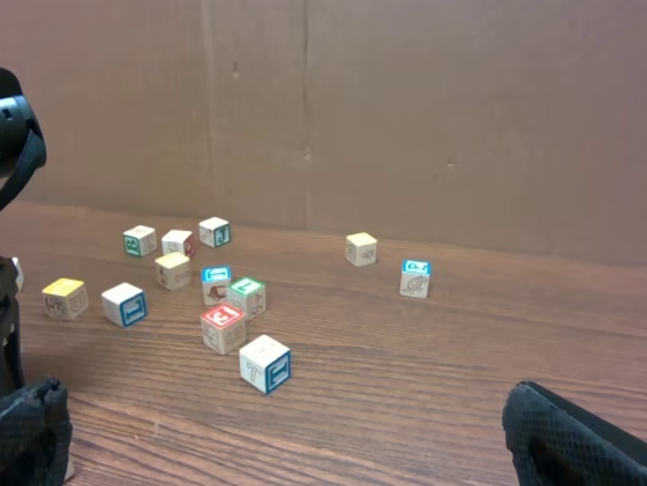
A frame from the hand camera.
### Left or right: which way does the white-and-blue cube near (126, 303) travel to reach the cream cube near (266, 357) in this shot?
right

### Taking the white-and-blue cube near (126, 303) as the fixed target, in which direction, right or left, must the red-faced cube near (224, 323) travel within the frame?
left

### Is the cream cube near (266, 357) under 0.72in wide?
No

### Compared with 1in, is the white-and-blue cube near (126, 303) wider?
Yes

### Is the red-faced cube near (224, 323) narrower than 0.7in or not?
No

